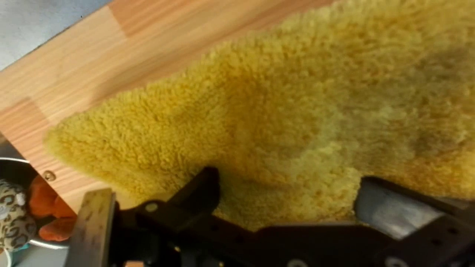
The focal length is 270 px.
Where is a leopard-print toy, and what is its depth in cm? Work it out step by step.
Location: (17, 221)
Opposite edges: (18, 185), (18, 249)
Size in pixels = 249 - 185 = 64 px
Actual size ≈ 5.7 cm
Distance = focal length * actual size / size in pixels = 270 * 5.7 / 64 = 24.0 cm
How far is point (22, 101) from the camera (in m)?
0.15
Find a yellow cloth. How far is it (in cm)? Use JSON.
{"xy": [324, 102], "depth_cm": 11.7}
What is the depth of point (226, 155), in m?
0.14
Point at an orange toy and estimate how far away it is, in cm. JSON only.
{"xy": [48, 205], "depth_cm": 25.8}
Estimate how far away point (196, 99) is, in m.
0.13
